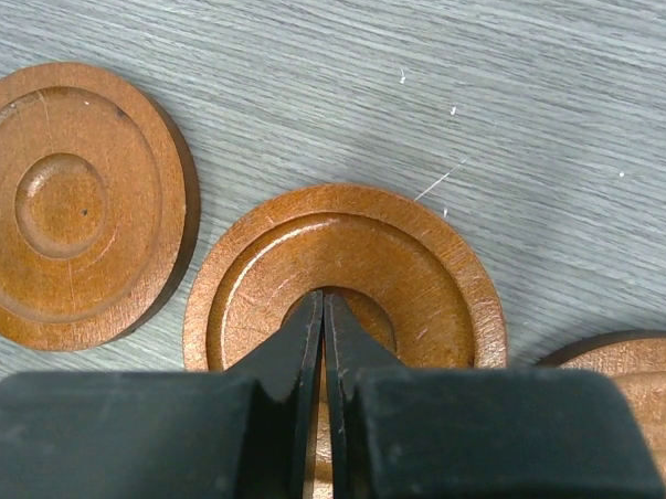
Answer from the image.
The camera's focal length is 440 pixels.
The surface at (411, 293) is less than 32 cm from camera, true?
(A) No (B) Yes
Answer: (B)
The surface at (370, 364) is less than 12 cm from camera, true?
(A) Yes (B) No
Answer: (A)
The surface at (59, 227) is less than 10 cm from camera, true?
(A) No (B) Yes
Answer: (A)
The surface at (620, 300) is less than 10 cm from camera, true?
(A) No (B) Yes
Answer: (A)
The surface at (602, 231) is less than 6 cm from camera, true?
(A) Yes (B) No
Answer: (B)
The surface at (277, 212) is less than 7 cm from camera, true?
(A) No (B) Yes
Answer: (A)
